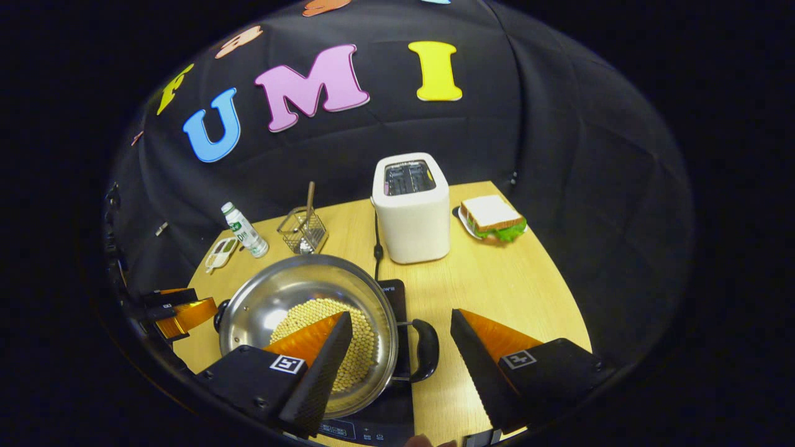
Which is more close to camera, the bottle at (243,230) or the toaster at (410,208)?
Answer:
The toaster, I think.
Is the toaster at (410,208) more than 2 in in width?
Answer:
yep
Which of the pot at (273,302) and the sandwich at (492,217) is at the greater distance from the camera?
Answer:
The sandwich is further away.
Q: distance between the toaster at (410,208) and the bottle at (243,230)? Round it.
Answer:
My estimate is 19 in.
Let me check the distance from the pot at (273,302) to the sandwich at (492,217). Round it.
Answer:
About 18 in.
